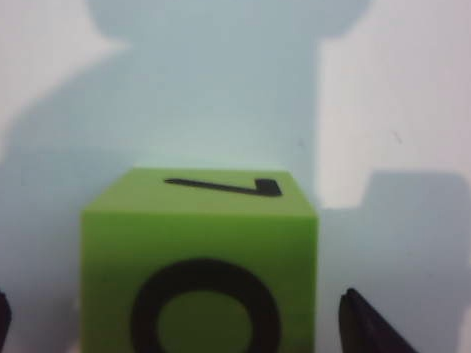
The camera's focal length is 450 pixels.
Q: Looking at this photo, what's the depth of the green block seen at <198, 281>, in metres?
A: 0.095
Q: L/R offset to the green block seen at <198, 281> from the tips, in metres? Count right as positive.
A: 0.005
